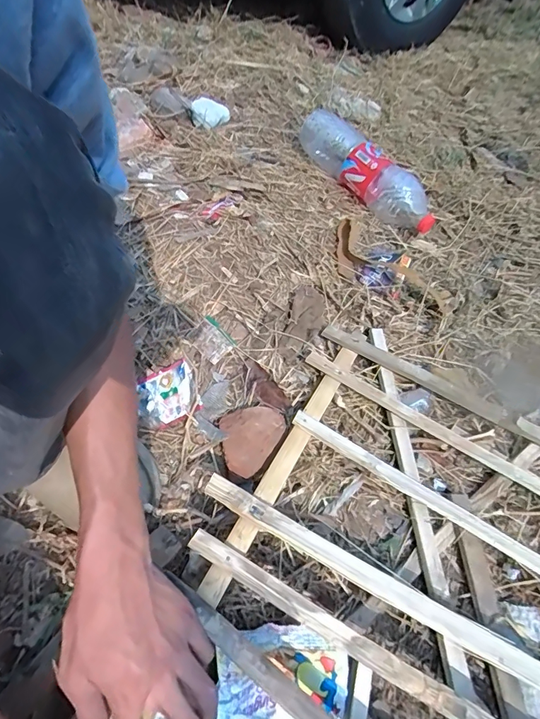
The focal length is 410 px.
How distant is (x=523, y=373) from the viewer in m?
0.588

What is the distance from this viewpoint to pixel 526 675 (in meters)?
0.342

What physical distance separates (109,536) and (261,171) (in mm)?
652

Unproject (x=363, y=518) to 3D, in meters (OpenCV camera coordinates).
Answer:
(0.106, 0.181, 0.464)

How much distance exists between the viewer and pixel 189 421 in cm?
51.1

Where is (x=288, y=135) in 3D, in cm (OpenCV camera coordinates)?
(3.7, -46.4, 84.6)

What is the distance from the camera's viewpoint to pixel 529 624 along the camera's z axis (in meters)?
0.403

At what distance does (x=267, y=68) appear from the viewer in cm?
100.1

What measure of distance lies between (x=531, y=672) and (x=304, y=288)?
48.6 cm

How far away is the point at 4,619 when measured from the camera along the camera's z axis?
40.9 cm

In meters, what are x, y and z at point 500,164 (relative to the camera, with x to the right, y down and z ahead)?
(0.498, -0.420, 0.880)

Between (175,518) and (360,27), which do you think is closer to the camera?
(175,518)

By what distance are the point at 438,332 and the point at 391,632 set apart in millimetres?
384

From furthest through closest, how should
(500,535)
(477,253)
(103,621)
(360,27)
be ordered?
(360,27) → (477,253) → (500,535) → (103,621)

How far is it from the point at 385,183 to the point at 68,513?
2.236ft

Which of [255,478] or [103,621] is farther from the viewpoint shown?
[255,478]

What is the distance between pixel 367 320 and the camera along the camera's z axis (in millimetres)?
609

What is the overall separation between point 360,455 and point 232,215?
431mm

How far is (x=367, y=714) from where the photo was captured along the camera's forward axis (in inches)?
14.24

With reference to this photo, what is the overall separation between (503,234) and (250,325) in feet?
1.637

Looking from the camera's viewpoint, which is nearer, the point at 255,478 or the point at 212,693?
the point at 212,693

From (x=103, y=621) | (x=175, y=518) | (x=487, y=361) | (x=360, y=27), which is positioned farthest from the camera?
(x=360, y=27)

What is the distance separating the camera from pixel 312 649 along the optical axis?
37.6 cm
